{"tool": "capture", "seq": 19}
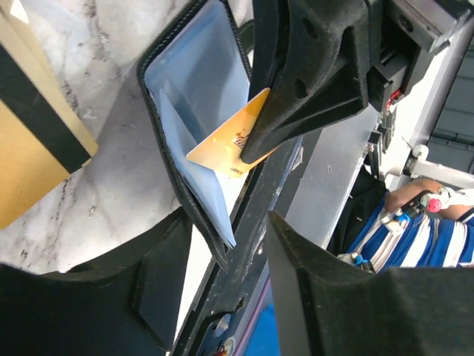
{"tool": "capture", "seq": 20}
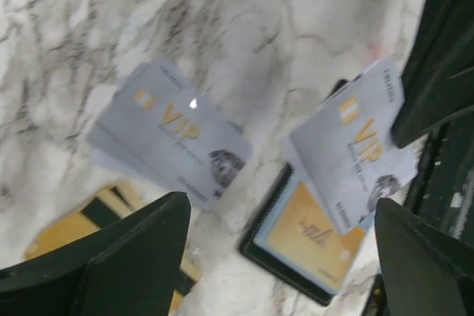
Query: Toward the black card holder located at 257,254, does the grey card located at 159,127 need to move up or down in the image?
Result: Down.
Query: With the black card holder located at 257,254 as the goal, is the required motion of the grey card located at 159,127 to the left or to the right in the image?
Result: Right.
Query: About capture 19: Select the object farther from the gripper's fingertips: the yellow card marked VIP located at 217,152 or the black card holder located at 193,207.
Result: The yellow card marked VIP.
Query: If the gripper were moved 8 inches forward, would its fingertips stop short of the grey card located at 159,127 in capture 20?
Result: No.
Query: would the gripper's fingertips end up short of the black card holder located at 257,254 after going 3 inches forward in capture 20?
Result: No.
